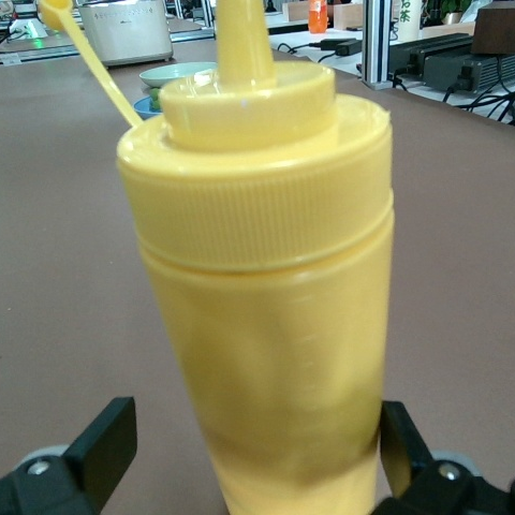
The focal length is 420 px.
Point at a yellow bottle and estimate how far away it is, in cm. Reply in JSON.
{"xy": [259, 181], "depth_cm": 7.6}
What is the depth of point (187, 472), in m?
0.195
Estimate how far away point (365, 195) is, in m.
0.086
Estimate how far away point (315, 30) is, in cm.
179.9
